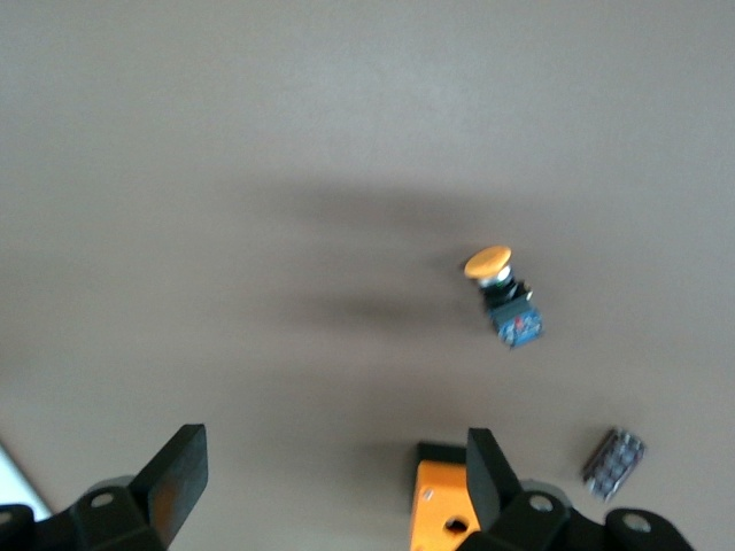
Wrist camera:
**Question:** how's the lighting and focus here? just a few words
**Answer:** soft shadows, a bit blurry

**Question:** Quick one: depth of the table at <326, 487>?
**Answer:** The depth is 45.9 centimetres.

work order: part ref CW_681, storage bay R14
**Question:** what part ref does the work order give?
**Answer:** CW_681

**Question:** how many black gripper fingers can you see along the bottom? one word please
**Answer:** two

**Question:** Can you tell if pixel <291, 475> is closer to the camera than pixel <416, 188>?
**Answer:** no

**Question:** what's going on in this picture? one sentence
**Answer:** a gripper's black fingers reach in over a plain grey surface with a yellow-capped push button, an orange part with a hole in it and a small dark block lying on it.

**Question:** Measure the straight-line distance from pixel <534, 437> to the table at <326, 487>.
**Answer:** Just about 21.6 centimetres.

